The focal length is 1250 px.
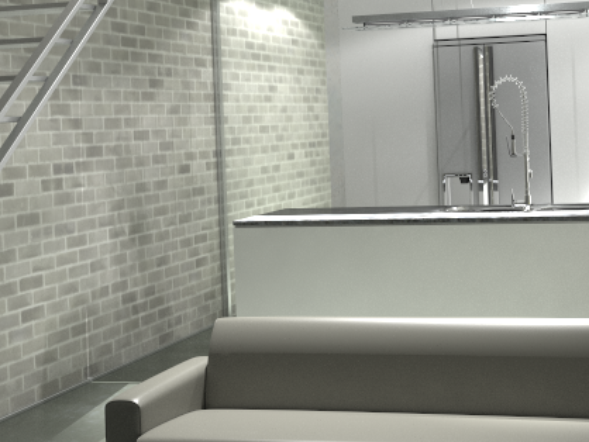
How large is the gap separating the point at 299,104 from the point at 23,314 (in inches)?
126

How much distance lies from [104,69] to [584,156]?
3.15 meters

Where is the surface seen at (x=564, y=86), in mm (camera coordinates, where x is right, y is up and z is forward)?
(1775, 883, 8120)

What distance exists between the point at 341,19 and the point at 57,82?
3.51 m

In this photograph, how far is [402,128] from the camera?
27.9 feet

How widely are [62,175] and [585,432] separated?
13.1ft

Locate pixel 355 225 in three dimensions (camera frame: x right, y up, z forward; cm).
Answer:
(33, -2, 668)

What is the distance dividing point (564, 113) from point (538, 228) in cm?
199

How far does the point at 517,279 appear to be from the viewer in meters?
6.43

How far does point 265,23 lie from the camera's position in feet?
30.9

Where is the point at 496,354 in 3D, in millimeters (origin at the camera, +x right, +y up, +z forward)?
(769, -504, 4775)

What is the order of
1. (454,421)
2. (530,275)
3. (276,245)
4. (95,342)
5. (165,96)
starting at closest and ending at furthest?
(454,421) → (530,275) → (276,245) → (95,342) → (165,96)

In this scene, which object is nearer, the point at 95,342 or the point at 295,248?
the point at 295,248

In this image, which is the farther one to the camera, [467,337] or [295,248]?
[295,248]

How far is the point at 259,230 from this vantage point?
22.5ft

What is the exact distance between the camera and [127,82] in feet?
26.8

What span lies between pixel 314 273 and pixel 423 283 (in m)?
0.60

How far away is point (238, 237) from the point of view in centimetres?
689

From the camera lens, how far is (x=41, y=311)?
712cm

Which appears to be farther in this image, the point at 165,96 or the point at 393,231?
the point at 165,96

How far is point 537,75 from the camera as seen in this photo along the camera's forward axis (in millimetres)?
8133

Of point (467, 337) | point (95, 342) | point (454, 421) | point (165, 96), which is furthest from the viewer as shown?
point (165, 96)

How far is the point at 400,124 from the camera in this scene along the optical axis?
8.49 m
